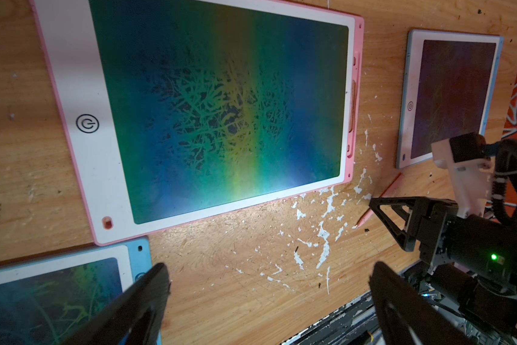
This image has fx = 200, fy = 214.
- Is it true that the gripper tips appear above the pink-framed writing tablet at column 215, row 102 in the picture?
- No.
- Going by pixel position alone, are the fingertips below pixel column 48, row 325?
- No.
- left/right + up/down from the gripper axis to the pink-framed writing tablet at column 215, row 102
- 1.9 inches left; 1.9 inches up.
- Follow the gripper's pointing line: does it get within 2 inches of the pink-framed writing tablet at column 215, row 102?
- No.
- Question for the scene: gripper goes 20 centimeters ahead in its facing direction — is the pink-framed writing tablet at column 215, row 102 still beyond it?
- No.
